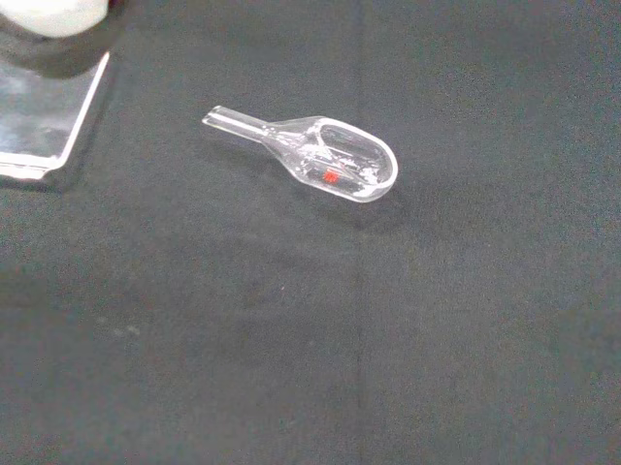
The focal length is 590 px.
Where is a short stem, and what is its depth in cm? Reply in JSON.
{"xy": [237, 123], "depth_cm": 31.8}
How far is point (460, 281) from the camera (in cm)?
29.3
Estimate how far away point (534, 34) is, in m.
0.426
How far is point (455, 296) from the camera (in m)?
0.287
